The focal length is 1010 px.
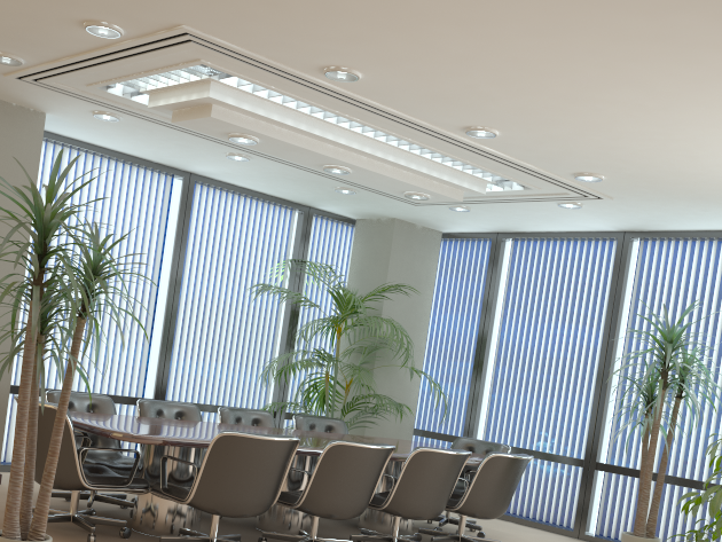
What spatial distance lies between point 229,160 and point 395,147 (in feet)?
6.46

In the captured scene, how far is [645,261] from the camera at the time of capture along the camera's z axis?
33.3 ft

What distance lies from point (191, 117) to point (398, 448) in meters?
3.09

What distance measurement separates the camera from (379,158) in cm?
786

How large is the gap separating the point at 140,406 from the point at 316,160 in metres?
2.42

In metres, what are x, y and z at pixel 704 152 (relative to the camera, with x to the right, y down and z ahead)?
(2.22, -0.75, 6.95)

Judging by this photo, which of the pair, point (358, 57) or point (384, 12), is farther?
point (358, 57)

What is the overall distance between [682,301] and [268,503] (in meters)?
5.13

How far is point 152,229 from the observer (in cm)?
985

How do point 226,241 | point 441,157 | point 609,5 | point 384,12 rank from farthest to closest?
point 226,241, point 441,157, point 384,12, point 609,5

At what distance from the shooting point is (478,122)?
6872 mm

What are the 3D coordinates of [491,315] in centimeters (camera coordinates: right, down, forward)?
(140, 49, 1114)

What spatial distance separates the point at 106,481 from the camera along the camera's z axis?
6.21 m

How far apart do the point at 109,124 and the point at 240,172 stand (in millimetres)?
1671

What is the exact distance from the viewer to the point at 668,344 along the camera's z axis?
339 inches

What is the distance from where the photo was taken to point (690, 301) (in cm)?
969

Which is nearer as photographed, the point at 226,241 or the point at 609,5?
the point at 609,5

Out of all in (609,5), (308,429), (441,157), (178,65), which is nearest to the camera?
(609,5)

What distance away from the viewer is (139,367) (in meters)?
9.81

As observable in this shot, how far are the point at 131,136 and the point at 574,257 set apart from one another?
4.73m

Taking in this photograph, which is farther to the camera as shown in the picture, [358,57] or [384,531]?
[384,531]

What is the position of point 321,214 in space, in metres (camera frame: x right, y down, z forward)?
(-0.44, -0.61, 11.30)

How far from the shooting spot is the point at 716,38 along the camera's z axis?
194 inches
